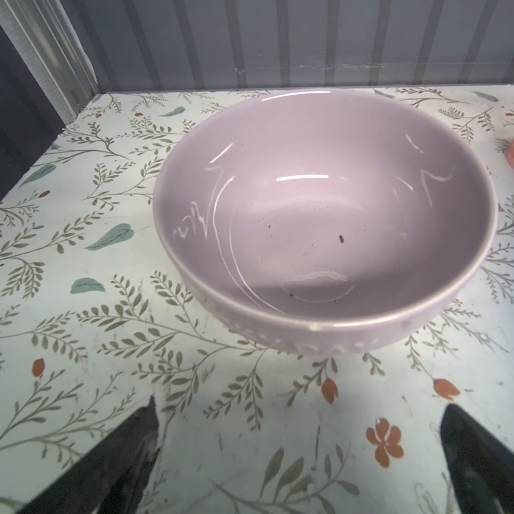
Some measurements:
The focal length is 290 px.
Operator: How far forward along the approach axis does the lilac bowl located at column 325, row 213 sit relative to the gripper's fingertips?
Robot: 13.7 cm.
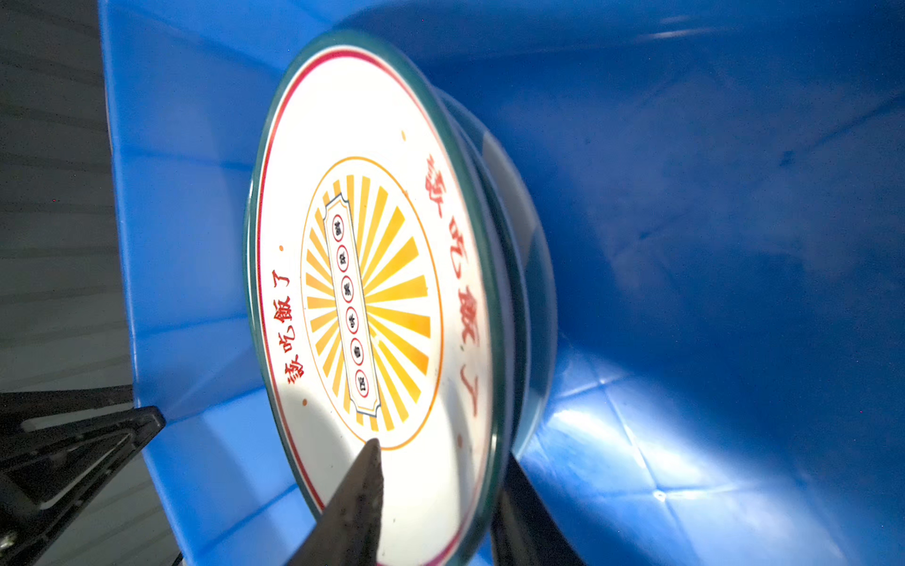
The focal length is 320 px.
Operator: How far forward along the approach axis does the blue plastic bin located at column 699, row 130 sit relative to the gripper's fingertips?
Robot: 3.7 cm.
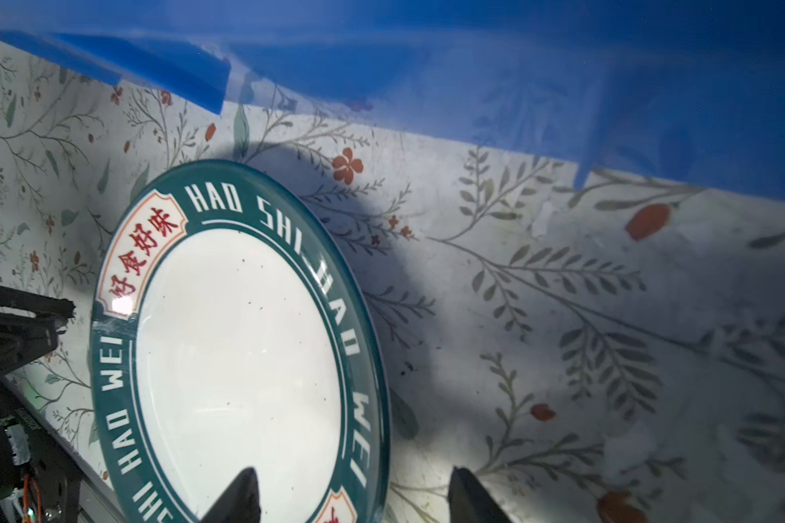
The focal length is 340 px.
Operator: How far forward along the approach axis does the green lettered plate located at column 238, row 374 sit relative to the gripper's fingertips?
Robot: 7.4 cm.
